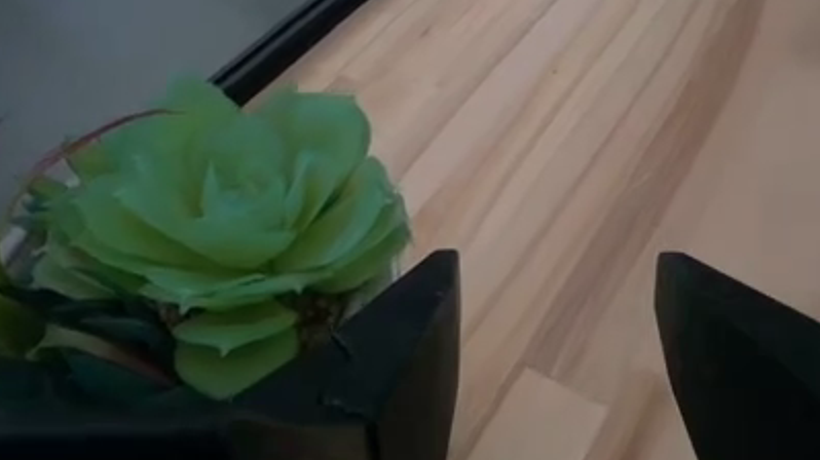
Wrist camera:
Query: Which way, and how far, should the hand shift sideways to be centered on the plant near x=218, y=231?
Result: 8.1 centimeters to the left
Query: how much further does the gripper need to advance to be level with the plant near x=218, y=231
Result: 5.6 centimeters
